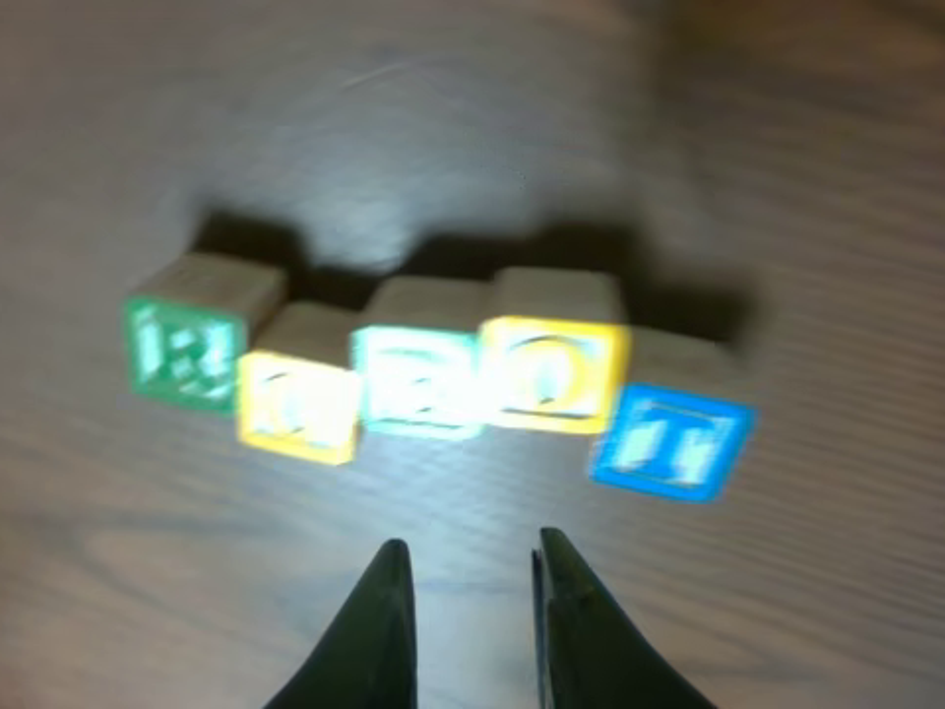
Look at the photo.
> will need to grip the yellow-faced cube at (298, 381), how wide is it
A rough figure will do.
3 cm.
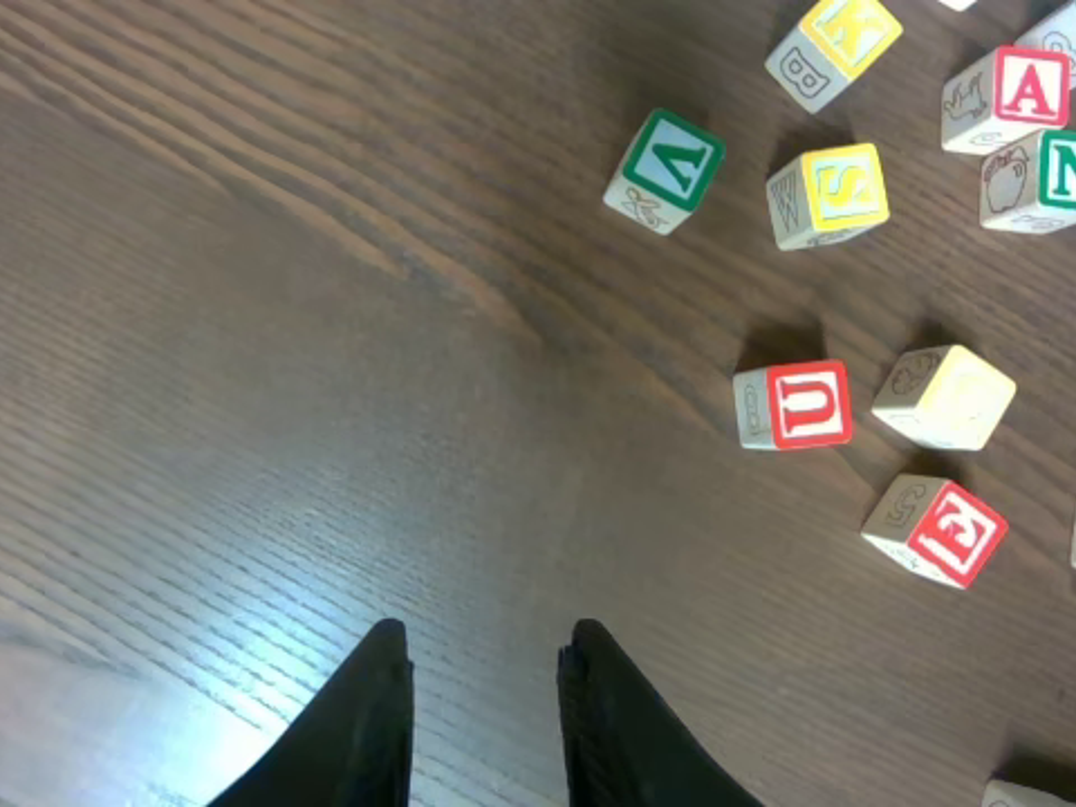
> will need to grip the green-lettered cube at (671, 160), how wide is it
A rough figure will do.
3 cm.
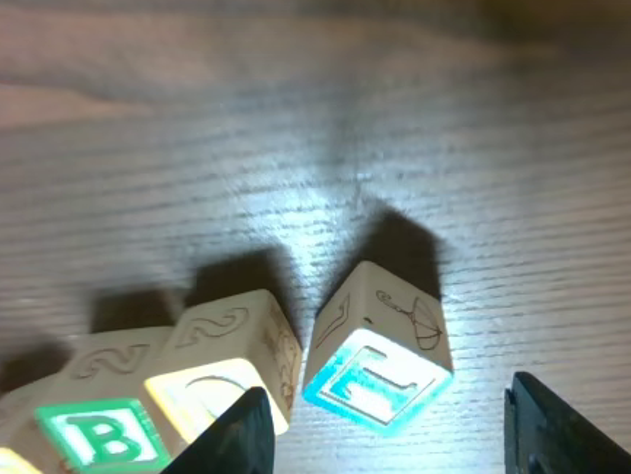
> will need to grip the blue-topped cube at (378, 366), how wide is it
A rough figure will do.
4 cm.
